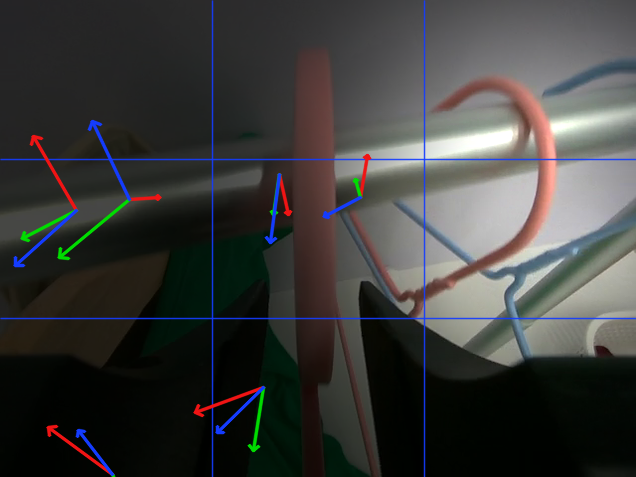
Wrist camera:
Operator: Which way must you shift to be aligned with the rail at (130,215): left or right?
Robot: left
